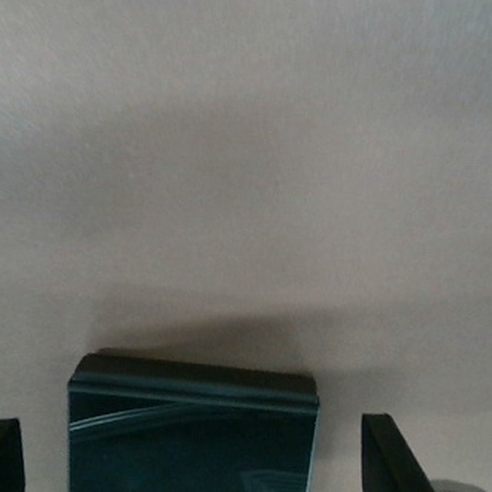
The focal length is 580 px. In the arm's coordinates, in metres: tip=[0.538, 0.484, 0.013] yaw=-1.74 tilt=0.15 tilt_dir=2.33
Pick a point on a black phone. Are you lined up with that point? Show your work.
Black phone: pixel (194, 476)
Where the gripper would land: (192, 427)
Gap right in the picture ≈ 0.001 m
Gap up in the picture ≈ -0.011 m
Picture right, in the arm's axes = (cos(yaw), sin(yaw)) = (cos(-1.74), sin(-1.74)) = (-0.168, -0.986)
Picture up, in the arm's axes = (-sin(yaw), cos(yaw)) = (0.986, -0.168)
Move = gap right · picture right + gap up · picture up = 0.001 · (-0.168, -0.986) + (-0.011) · (0.986, -0.168) = (-0.011, 0.001) m
New position = tip + move = (0.538, 0.484) + (-0.011, 0.001) = (0.527, 0.485) m
Length of the move = √((-0.011)² + 0.001²) = 0.011 m
Lined up (within 0.02 m)? 0.011 < 0.02, so yes
